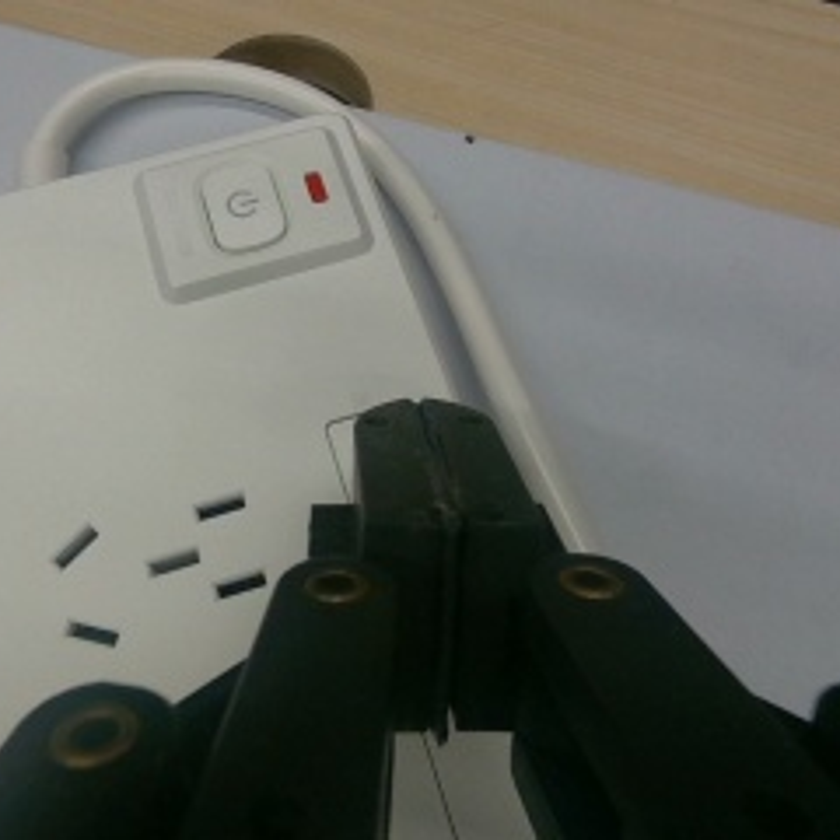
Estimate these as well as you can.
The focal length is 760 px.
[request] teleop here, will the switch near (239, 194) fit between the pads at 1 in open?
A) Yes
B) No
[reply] A)
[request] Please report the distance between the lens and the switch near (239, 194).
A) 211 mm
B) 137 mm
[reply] B)
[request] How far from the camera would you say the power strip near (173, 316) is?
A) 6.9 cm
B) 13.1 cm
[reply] B)
